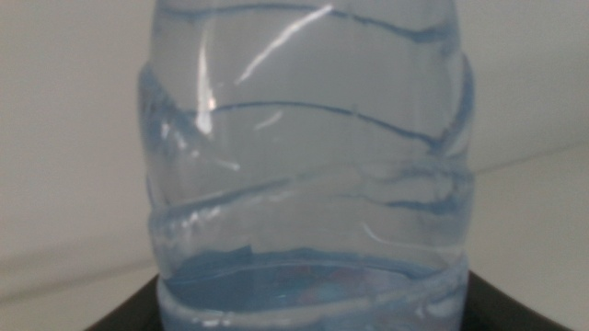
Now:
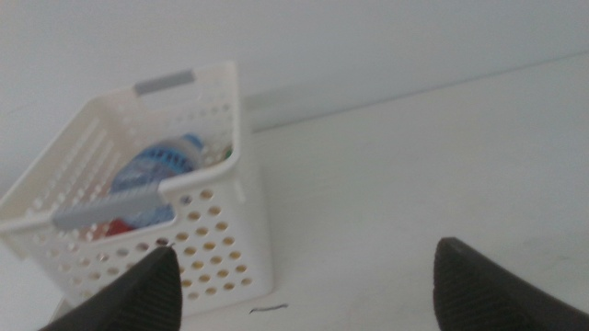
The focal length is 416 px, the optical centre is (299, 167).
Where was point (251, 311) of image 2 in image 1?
out of view
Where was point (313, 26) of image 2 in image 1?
[99, 179]
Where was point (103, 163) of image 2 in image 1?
out of view
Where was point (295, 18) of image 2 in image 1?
[69, 172]
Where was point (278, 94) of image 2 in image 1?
[52, 255]
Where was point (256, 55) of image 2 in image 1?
[9, 217]
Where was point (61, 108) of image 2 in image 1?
out of view
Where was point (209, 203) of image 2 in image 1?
out of view
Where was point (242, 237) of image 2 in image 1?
out of view
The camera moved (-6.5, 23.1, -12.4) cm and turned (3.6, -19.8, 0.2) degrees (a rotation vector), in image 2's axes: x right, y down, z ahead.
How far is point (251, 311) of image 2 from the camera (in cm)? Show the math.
Same point in image 1: out of view, so can't triangulate
Estimated depth ≈ 34.7 cm
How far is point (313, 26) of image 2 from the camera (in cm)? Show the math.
Same point in image 1: (99, 179)
Lens distortion: small
With the camera's turn undone = (99, 179) rotated by (-3.6, 19.8, -0.2) degrees = (256, 204)
Disparity in y = 204 − 26 = 178 px
Pixels from centre = 204 − 167 = 37 px
Depth = (focal length × move down − pixels from centre × move ahead) / disparity = (416 × 23.1 − 37 × (-12.4)) / 178 = (9609.6 − (-458.8)) / 178 = 10068.4 / 178 = 56.6 cm
